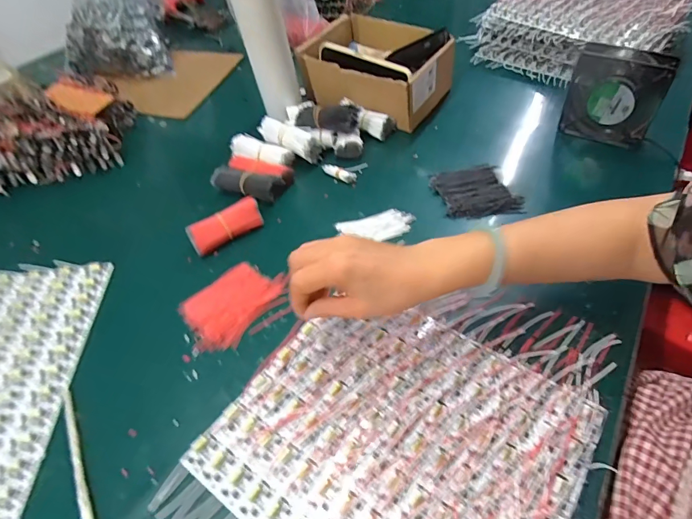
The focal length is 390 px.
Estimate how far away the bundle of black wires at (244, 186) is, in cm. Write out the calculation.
Endpoints: (211, 176), (284, 191)
Physical size ≈ 10.4 cm
Size in pixels = √((284 - 211)² + (191 - 176)²) = 75 px
Distance = focal length × physical size / size in pixels = 390 × 10.4 / 75 = 54.1 cm
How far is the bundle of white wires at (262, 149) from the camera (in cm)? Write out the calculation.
Endpoints: (230, 142), (294, 156)
Physical size ≈ 9.8 cm
Size in pixels = √((294 - 230)² + (156 - 142)²) = 66 px
Distance = focal length × physical size / size in pixels = 390 × 9.8 / 66 = 57.9 cm
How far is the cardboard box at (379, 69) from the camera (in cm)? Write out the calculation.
Endpoints: (295, 54), (455, 54)
Physical size ≈ 27.2 cm
Size in pixels = 455 - 295 = 160 px
Distance = focal length × physical size / size in pixels = 390 × 27.2 / 160 = 66.3 cm
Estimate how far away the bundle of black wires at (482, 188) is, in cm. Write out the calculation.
Endpoints: (431, 177), (522, 209)
Physical size ≈ 13.2 cm
Size in pixels = √((522 - 431)² + (209 - 177)²) = 96 px
Distance = focal length × physical size / size in pixels = 390 × 13.2 / 96 = 53.6 cm
